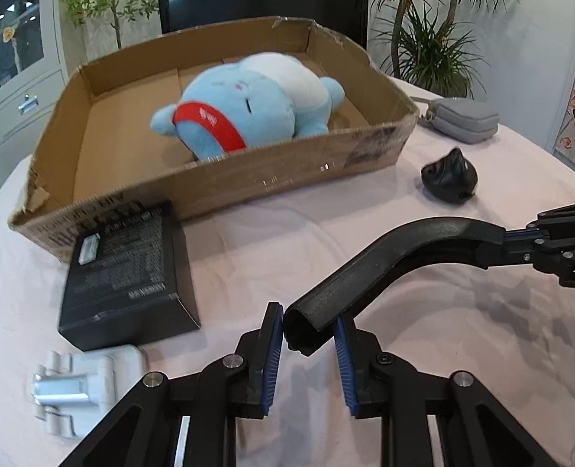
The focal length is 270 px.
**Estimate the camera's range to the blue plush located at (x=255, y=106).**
~8.2 inches

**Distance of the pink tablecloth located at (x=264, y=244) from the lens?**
~8.7 inches

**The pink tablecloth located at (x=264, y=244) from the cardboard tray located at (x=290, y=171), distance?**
~2.7 inches

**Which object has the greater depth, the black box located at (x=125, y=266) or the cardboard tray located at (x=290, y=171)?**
the cardboard tray

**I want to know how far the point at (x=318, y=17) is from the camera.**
~40.4 inches

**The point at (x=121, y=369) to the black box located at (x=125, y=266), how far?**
~2.7 inches

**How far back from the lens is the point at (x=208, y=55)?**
~15.2 inches

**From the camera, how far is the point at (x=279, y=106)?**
~8.6 inches

